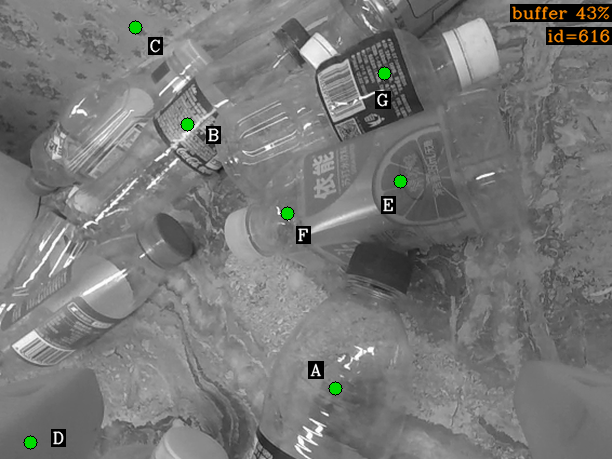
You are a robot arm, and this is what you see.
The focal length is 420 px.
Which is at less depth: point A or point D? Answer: point D
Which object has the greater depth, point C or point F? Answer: point C
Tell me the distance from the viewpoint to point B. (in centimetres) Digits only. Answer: 29.7
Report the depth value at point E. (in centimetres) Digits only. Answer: 18.8
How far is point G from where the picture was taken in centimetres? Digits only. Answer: 21.0
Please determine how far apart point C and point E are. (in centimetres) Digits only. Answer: 44.9
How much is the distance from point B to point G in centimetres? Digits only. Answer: 15.1
